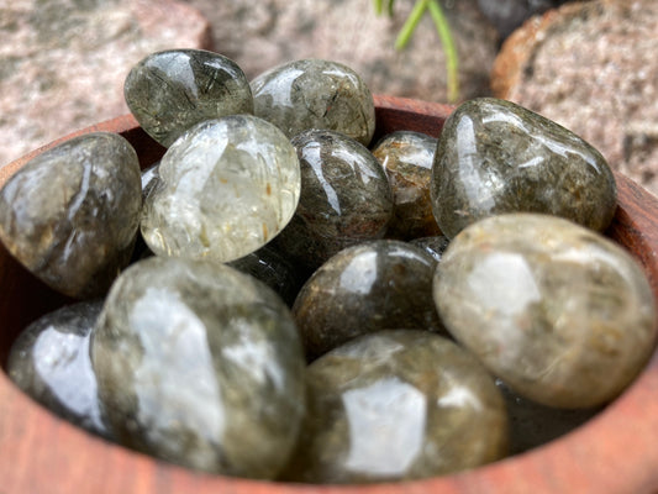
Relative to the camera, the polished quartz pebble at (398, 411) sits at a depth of 0.130 meters.
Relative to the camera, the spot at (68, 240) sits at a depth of 0.149 meters.
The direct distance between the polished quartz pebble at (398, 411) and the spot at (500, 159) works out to 0.051 meters.
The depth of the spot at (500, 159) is 0.163 meters.
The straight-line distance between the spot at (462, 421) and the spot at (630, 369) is 0.024 meters.
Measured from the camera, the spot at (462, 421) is 0.129 meters away.
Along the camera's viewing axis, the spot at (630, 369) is 0.136 meters out.
